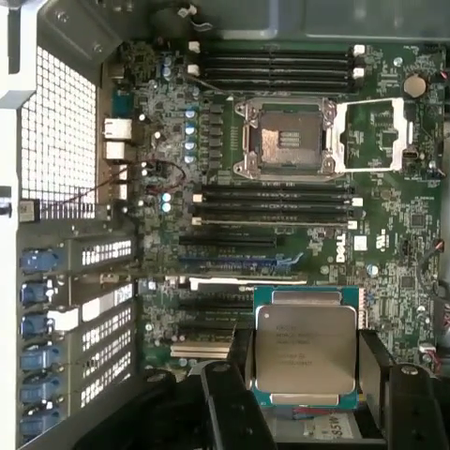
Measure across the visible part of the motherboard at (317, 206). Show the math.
Real size ≈ 29.2 cm
Endpoints: (127, 206), (440, 206)
Apparent size = 440 − 127 = 313 px
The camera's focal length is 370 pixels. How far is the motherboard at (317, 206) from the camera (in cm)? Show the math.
Distance = focal length × real size / apparent size = 370 × 29.2 / 313 = 34.5 cm
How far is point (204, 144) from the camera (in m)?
0.344
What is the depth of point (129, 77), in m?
0.336
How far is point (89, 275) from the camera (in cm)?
26.7
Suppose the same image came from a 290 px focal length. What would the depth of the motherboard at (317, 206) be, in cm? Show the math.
Distance = focal length × real size / apparent size = 290 × 29.2 / 313 = 27.1 cm
